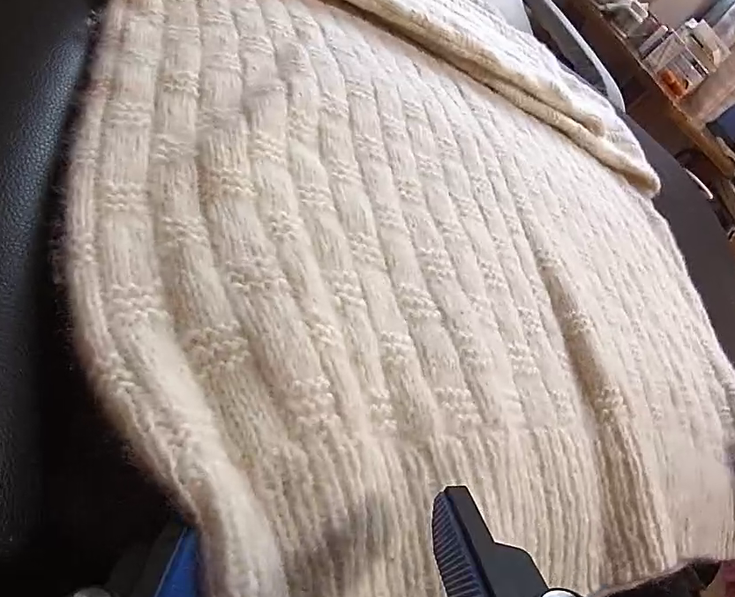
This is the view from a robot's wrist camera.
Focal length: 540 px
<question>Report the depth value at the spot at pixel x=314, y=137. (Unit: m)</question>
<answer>0.192</answer>
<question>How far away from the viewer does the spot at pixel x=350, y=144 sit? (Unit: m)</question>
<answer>0.202</answer>
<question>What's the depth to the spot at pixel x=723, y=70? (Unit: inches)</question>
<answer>53.0</answer>
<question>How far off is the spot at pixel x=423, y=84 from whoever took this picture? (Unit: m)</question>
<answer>0.270</answer>
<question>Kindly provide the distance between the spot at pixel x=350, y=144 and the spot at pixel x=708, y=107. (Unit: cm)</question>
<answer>179.1</answer>
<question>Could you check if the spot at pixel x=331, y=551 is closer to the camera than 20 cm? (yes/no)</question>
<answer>Yes.</answer>
